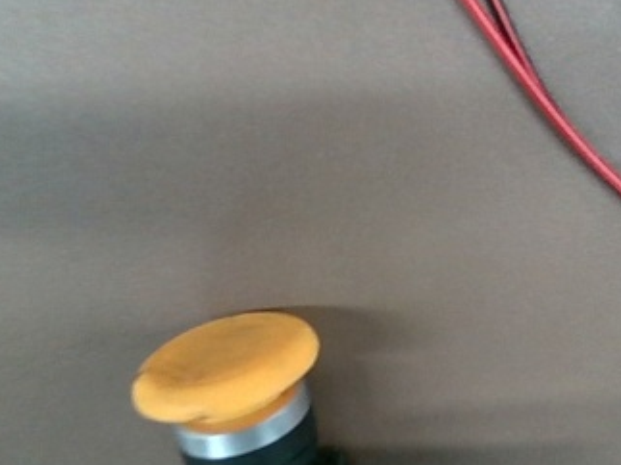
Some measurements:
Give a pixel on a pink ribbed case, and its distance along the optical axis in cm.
Not in view.
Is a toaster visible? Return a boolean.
False
Find a yellow-orange button and give the pixel.
(252, 454)
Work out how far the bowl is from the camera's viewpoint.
Not visible.
